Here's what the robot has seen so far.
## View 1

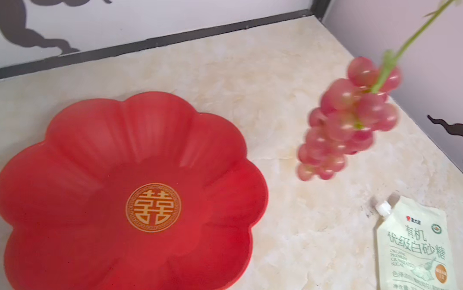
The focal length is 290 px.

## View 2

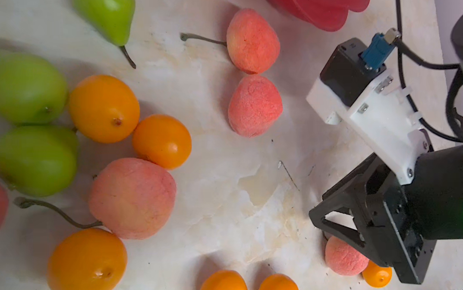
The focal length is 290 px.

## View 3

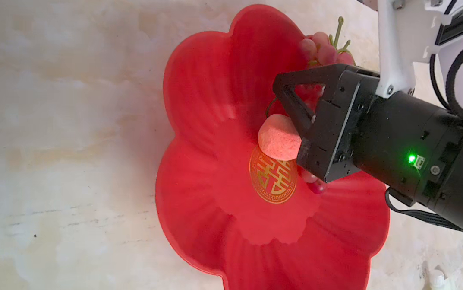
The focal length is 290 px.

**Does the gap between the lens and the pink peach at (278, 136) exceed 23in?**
No

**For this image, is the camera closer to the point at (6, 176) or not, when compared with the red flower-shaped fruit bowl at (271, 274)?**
Yes

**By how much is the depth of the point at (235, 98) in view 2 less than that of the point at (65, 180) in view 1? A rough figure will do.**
5in

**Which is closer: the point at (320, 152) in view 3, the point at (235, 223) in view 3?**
The point at (320, 152) in view 3

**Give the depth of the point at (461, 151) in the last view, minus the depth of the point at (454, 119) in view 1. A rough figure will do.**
-17in

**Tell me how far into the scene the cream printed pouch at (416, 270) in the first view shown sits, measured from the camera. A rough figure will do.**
14in

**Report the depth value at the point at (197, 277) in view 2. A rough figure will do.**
8in

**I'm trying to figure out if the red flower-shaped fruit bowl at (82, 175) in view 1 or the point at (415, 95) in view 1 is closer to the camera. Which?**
The red flower-shaped fruit bowl at (82, 175) in view 1

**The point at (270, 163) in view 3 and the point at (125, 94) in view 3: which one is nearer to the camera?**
The point at (125, 94) in view 3

